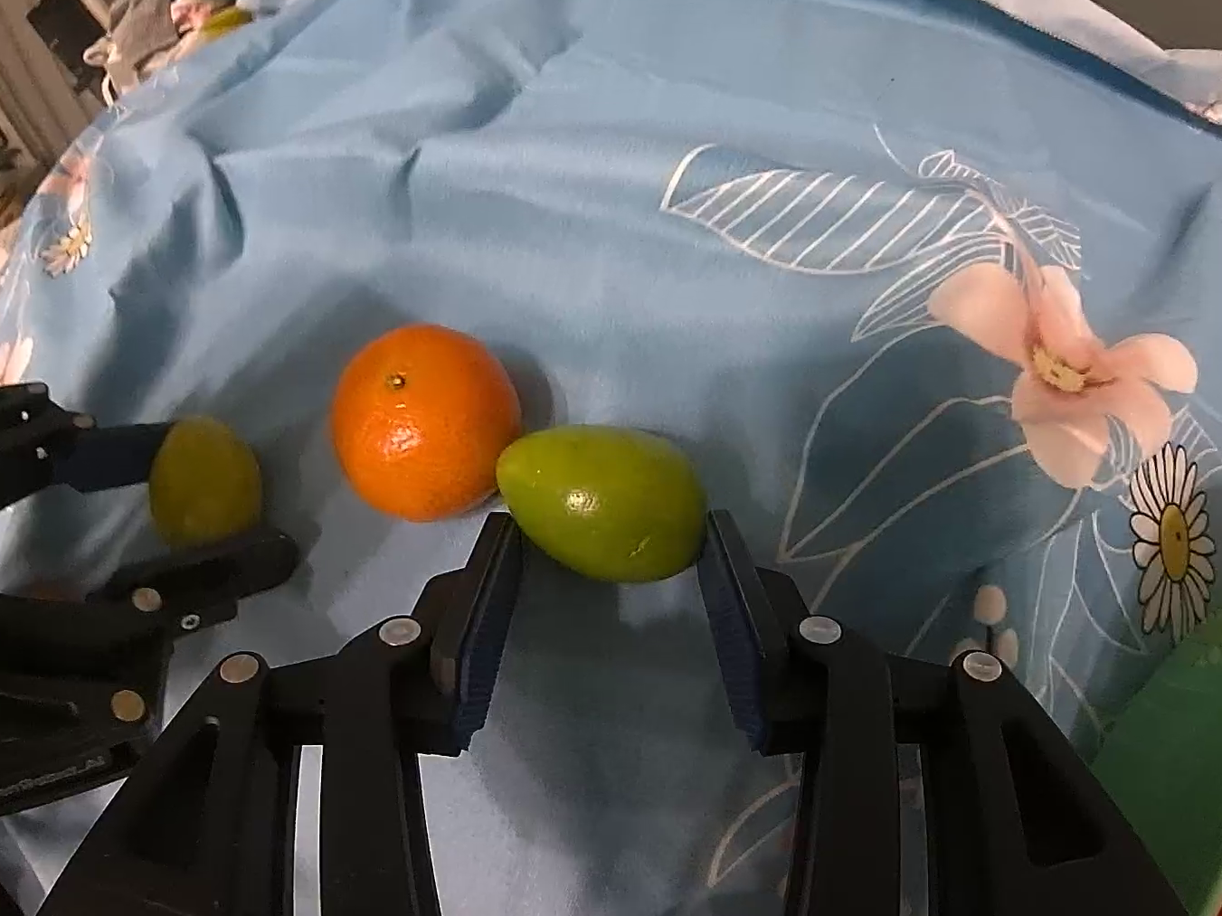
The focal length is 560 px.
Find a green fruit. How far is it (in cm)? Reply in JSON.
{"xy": [603, 500], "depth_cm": 10.4}
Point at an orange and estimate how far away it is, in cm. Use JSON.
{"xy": [424, 421], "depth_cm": 10.9}
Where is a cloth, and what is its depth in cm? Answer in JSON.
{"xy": [706, 127], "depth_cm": 19.7}
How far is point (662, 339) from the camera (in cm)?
15.3
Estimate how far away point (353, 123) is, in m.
0.173
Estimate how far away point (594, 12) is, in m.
0.268
